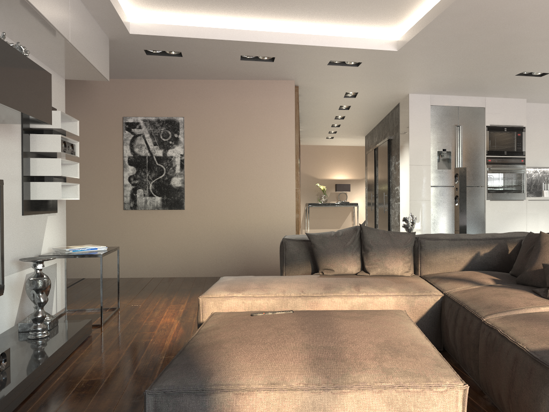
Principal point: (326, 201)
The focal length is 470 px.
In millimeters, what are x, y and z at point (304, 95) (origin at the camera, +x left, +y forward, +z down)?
(314, 6891, -1549)

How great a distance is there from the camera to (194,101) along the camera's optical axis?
235 inches

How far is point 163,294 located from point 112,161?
2065mm

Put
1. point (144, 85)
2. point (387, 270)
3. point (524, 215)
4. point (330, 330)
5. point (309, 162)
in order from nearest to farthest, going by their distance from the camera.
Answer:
1. point (330, 330)
2. point (387, 270)
3. point (144, 85)
4. point (524, 215)
5. point (309, 162)

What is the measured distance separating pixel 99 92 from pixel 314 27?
119 inches

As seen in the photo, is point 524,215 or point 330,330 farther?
point 524,215

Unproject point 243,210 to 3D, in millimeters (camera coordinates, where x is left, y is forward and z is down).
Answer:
(1053, 6005, 118)

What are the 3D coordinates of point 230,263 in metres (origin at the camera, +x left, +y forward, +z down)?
(1.22, 6.00, 0.79)

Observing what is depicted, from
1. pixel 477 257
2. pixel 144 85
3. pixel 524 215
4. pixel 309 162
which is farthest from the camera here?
pixel 309 162

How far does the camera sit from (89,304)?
444 cm

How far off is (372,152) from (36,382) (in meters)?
8.24

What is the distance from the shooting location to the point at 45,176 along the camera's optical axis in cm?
362

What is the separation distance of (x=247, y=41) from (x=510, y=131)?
4.45 meters

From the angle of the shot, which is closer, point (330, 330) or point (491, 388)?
point (330, 330)

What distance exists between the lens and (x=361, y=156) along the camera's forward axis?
13597mm

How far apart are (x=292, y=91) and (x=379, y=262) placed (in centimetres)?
329

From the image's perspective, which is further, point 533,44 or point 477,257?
point 533,44

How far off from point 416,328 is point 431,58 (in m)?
3.69

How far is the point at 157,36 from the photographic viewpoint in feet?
14.4

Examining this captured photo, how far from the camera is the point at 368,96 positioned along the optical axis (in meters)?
7.02

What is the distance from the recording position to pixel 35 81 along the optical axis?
2.71 m

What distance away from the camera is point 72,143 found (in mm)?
4014

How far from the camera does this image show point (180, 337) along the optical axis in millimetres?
3364
